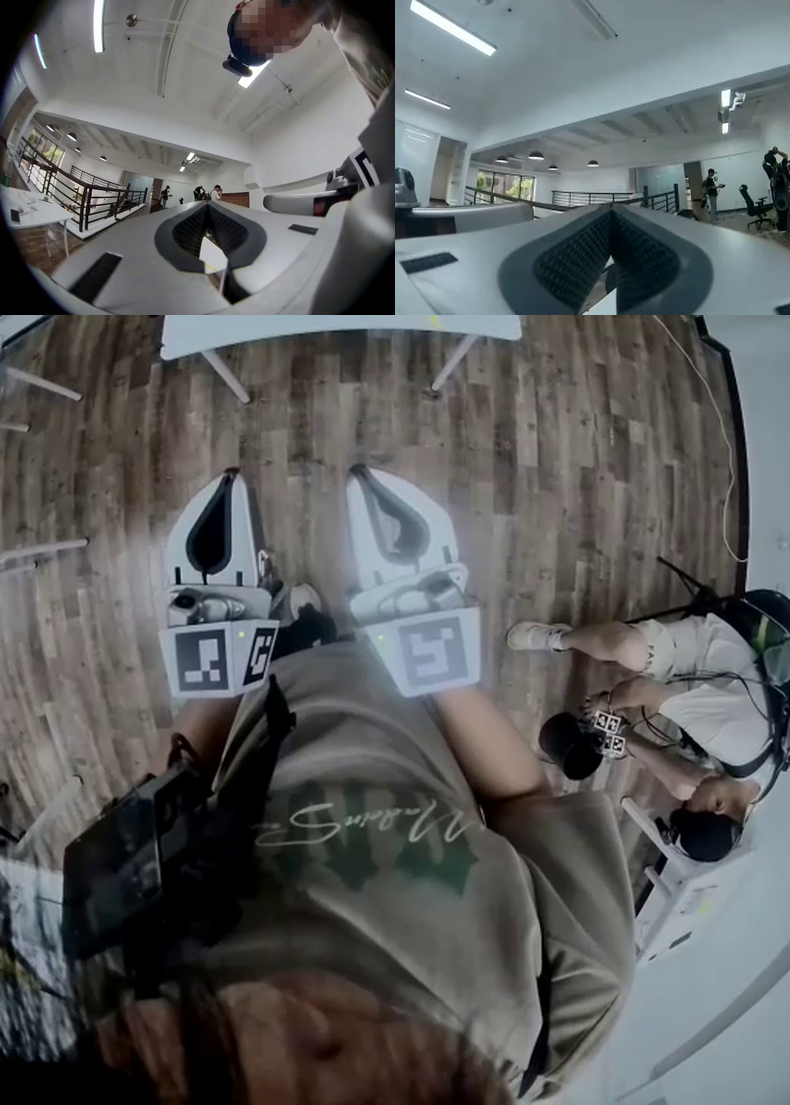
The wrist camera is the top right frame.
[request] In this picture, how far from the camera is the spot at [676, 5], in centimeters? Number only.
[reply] 142.6
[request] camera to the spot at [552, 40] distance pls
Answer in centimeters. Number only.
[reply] 228.8
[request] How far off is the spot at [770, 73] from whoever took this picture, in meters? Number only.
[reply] 0.942
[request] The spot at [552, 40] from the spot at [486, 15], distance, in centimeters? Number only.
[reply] 106.3
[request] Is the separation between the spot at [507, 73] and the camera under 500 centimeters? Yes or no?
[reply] yes
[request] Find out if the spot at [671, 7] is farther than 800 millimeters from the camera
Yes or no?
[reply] yes
